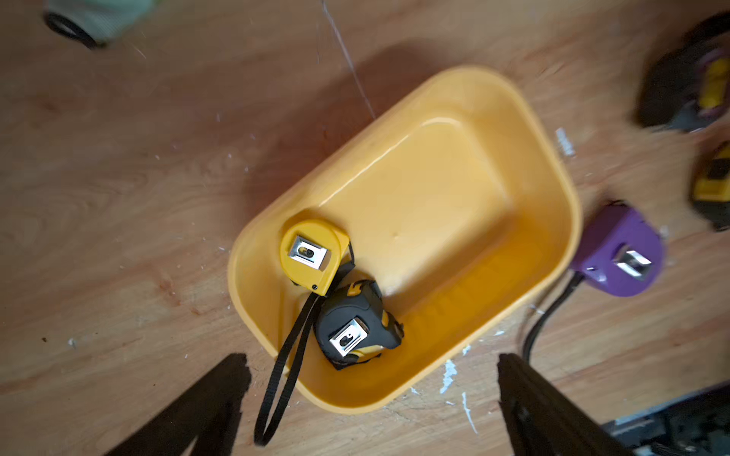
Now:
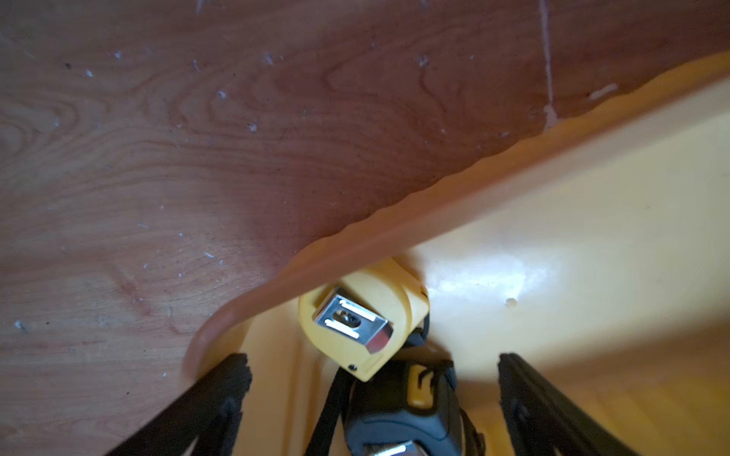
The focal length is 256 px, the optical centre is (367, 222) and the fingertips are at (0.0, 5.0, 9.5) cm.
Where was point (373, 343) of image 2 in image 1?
[323, 264]
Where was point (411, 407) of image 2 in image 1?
[349, 296]
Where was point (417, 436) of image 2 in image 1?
[355, 313]
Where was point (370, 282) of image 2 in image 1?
[314, 227]
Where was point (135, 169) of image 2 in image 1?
[177, 204]
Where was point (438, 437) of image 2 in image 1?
[365, 308]
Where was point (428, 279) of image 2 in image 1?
[349, 232]
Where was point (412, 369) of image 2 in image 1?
[350, 285]
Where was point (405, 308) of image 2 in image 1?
[336, 240]
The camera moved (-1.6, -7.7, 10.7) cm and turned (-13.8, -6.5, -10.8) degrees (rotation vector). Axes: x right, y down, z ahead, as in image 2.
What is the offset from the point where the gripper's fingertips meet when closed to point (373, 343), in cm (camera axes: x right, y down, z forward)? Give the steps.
Match in image 1: (323, 264)
Lens distortion: small
Corrected for the turn = (323, 264) rotated by (13.8, 6.5, 10.8) degrees = (351, 196)
Disparity in y = 196 - 343 = -147 px
Pixels from centre = 196 - 222 = -26 px
Depth = (focal length * move down - pixels from centre * move ahead) / disparity = (256 * (-7.7) - (-26) * 10.7) / (-147) = (-1971.2 - (-278.2)) / (-147) = -1693 / (-147) = 11.5 cm
Right of the camera: about 0.3 cm
Down from the camera: about 5.1 cm
Offset = (right, down, depth) - fingertips = (0.3, 5.1, 11.5) - (0.0, 5.0, 9.5) = (0.3, 0.1, 2.0) cm
Between the fingers? no
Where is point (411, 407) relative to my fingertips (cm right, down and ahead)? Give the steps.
Match in image 1: (349, 296)
Lens distortion: small
Corrected for the turn = (349, 296) rotated by (13.8, 6.5, 10.8) degrees = (371, 231)
Disparity in y = 231 - 407 = -176 px
Pixels from centre = 231 - 222 = 9 px
Depth = (focal length * move down - pixels from centre * move ahead) / disparity = (256 * (-7.7) - 9 * 10.7) / (-176) = (-1971.2 - 96.3) / (-176) = -2067.5 / (-176) = 11.7 cm
Right of the camera: about 2.1 cm
Down from the camera: about 7.9 cm
Offset = (right, down, depth) - fingertips = (2.1, 7.9, 11.7) - (0.0, 5.0, 9.5) = (2.1, 2.9, 2.2) cm
Between the fingers? no
